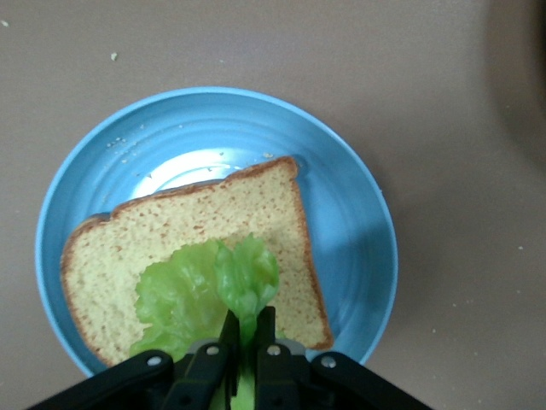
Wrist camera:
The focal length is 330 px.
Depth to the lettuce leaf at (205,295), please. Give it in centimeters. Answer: About 16.0 cm.
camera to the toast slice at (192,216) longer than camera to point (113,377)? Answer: Yes.
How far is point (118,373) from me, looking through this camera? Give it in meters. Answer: About 0.103 m.
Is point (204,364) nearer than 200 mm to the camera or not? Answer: Yes.
